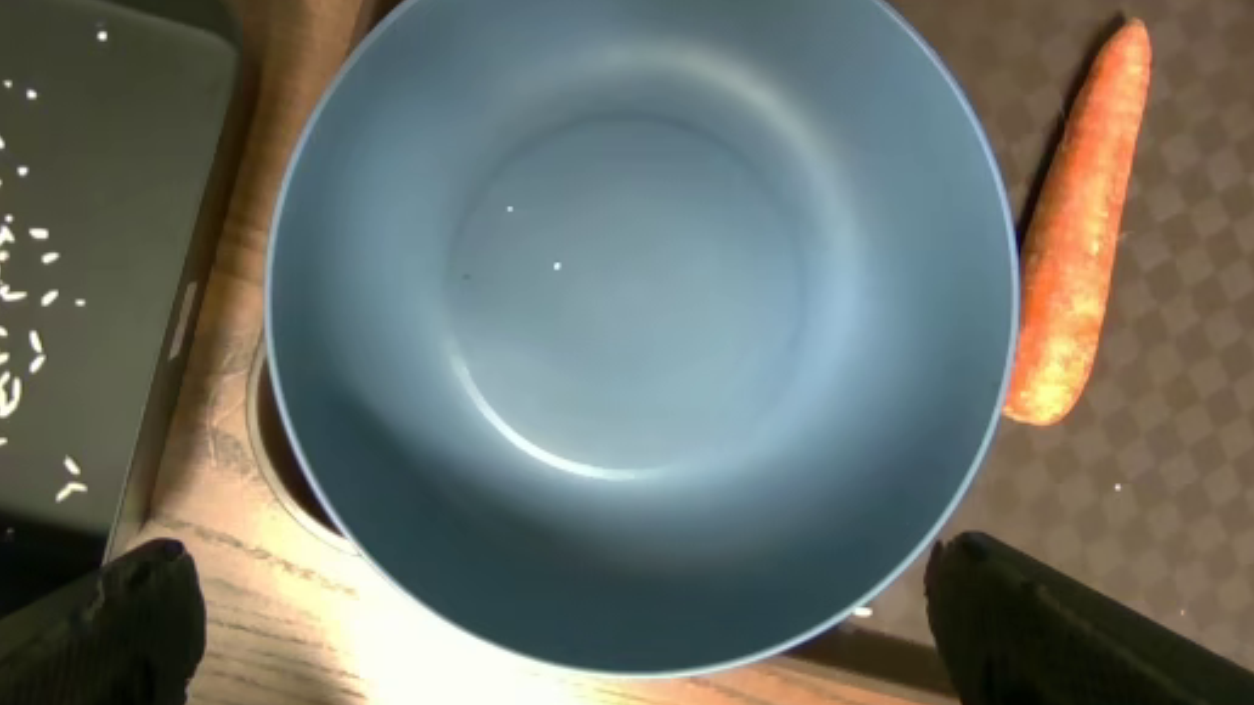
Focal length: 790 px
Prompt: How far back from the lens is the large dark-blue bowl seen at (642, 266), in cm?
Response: 25.2 cm

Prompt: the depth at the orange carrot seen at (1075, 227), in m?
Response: 0.243 m

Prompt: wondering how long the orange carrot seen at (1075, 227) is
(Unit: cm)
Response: 12.8 cm

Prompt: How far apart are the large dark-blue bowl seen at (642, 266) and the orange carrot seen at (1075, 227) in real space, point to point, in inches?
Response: 5.3 in

